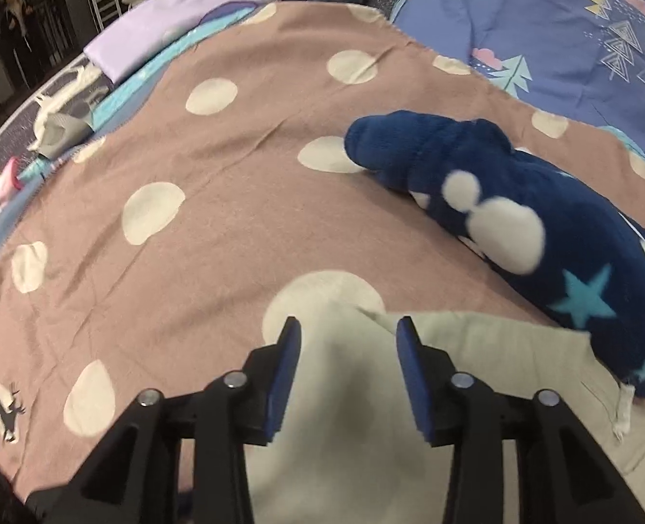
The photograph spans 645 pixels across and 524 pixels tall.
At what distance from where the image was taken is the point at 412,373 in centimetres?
8.9

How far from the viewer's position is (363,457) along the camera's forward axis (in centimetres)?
13.2

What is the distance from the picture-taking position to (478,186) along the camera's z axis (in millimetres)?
180

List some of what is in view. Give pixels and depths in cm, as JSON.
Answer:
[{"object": "dotted sheet", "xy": [201, 182], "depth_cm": 26.0}, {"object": "folded lilac cloth", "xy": [153, 33], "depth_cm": 35.4}]

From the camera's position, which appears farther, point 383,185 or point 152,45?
point 152,45

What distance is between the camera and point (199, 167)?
0.269 m

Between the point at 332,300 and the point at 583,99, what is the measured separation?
0.717 metres

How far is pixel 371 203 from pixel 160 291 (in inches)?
7.22

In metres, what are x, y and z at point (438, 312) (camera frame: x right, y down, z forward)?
(0.074, 0.033, 0.179)

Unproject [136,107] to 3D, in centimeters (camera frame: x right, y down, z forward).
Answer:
(-26.6, -20.8, 31.3)

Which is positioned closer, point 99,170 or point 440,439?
point 440,439

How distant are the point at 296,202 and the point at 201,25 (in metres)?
0.415

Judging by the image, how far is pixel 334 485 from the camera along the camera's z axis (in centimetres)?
12.5

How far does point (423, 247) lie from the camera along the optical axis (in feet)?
0.712

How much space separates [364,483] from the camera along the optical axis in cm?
12.5

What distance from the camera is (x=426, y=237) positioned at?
0.741 ft

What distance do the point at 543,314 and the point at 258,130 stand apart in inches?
12.63
